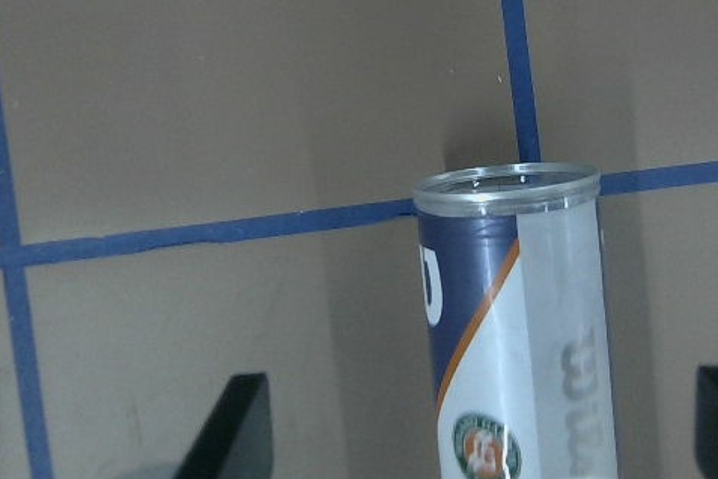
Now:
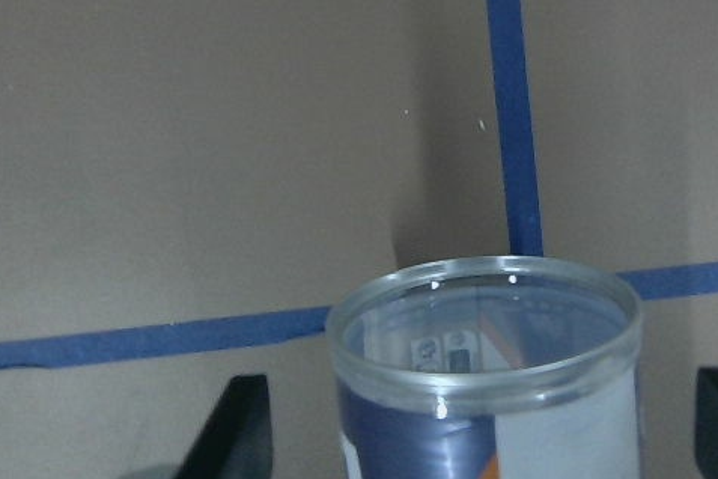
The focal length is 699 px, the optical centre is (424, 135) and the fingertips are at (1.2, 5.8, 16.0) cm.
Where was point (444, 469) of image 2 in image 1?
[487, 247]
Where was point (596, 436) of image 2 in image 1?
[574, 231]
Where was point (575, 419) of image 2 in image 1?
[562, 220]
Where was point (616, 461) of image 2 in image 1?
[586, 248]
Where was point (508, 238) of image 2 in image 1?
[518, 154]
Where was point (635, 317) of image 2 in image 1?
[596, 172]
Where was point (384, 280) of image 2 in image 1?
[441, 177]
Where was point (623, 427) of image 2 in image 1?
[590, 232]
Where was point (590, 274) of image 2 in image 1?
[570, 168]
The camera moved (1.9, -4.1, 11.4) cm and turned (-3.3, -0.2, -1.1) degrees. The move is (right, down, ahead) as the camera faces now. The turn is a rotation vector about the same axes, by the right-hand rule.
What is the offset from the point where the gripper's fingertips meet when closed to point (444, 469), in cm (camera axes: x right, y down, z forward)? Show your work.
Match in image 1: (487, 247)
Lens distortion: small
With the camera's turn undone = (487, 247) rotated by (3.3, 0.2, 1.1) degrees = (487, 207)
Disparity in y = 207 - 469 = -262 px
Pixels from centre = 207 - 135 = 72 px
Depth = (focal length × move down - pixels from centre × move ahead) / disparity = (699 × (-4.1) - 72 × 11.4) / (-262) = (-2865.9 - 820.8) / (-262) = -3686.7 / (-262) = 14.1 cm
Right of the camera = (x - centre x) × depth / focal length = (444 - 424) × 14.1 / 699 = 0.4 cm
Down from the camera = (y - centre y) × depth / focal length = (469 - 135) × 14.1 / 699 = 6.7 cm
From the fingertips = (right, down, depth) - fingertips = (0.4, 6.7, 14.1) - (1.2, 5.8, 16.0) = (-0.8, 0.9, -1.9) cm
Between the fingers? yes
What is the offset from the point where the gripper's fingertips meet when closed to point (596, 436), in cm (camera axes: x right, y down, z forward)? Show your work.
Match in image 1: (574, 231)
Lens distortion: small
With the camera's turn undone = (574, 231) rotated by (3.3, 0.2, 1.1) degrees = (574, 193)
Disparity in y = 193 - 436 = -243 px
Pixels from centre = 193 - 135 = 58 px
Depth = (focal length × move down - pixels from centre × move ahead) / disparity = (699 × (-4.1) - 58 × 11.4) / (-243) = (-2865.9 - 661.2) / (-243) = -3527.1 / (-243) = 14.5 cm
Right of the camera = (x - centre x) × depth / focal length = (596 - 424) × 14.5 / 699 = 3.6 cm
Down from the camera = (y - centre y) × depth / focal length = (436 - 135) × 14.5 / 699 = 6.2 cm
From the fingertips = (right, down, depth) - fingertips = (3.6, 6.2, 14.5) - (1.2, 5.8, 16.0) = (2.4, 0.4, -1.5) cm
Between the fingers? maybe
